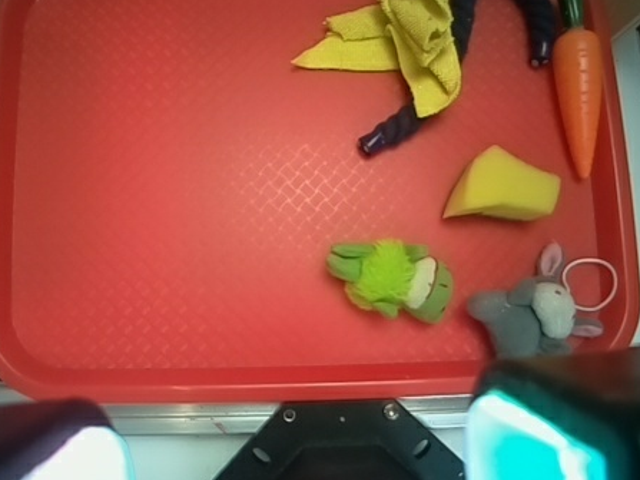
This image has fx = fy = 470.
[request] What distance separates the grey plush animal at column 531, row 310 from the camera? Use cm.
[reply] 27.7 centimeters
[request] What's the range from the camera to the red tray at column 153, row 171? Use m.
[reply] 0.298 meters
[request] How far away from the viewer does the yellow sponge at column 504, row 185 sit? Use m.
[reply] 0.287 meters
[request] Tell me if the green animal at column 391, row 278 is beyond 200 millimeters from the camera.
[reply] yes
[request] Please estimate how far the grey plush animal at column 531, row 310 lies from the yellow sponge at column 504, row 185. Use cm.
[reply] 7.6 centimeters
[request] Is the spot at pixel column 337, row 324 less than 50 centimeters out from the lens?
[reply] yes
